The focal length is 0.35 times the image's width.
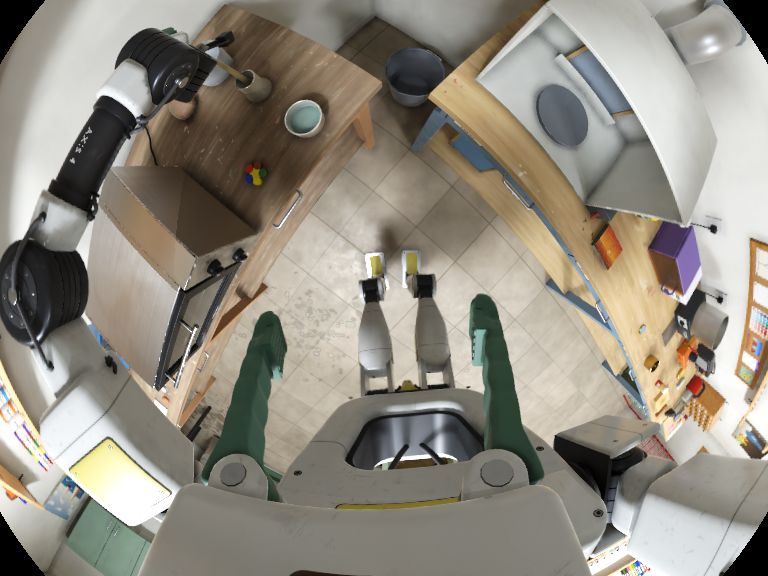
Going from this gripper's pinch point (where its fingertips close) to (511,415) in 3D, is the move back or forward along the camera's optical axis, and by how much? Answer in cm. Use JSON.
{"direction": "back", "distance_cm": 9.8}

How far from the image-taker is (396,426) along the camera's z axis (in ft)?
1.751

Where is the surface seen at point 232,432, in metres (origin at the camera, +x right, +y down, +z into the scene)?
(-0.056, 0.053, 0.077)

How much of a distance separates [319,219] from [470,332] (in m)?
1.391

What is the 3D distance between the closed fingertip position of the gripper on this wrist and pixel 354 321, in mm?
1491

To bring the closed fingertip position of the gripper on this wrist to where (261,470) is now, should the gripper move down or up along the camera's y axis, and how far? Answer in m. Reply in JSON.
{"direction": "down", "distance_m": 0.032}

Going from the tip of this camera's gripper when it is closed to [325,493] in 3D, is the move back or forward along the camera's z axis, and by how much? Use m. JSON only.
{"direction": "forward", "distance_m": 0.086}

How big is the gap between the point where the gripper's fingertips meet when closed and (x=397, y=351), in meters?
1.598

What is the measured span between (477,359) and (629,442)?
304mm

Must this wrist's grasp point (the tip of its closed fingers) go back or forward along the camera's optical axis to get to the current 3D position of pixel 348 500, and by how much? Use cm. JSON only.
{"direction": "forward", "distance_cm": 7.4}

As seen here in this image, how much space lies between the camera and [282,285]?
156.3 centimetres

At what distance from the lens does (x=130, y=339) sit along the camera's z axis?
420 millimetres

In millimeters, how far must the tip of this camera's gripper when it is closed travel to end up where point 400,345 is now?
1573

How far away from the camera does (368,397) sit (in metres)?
0.589

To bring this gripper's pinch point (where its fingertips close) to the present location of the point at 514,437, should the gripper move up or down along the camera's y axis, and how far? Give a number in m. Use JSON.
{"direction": "down", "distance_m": 0.023}

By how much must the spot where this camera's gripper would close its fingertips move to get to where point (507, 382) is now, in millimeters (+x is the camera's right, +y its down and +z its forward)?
(55, 13, -81)

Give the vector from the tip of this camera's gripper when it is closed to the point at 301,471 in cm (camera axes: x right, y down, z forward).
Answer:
(-11.1, 23.7, 13.2)

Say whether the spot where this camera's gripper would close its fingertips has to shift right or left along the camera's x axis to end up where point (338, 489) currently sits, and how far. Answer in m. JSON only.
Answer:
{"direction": "left", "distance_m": 0.052}

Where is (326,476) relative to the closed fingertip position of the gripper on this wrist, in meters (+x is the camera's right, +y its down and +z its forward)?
(-0.073, 0.234, 0.123)

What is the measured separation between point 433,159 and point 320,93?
0.956m
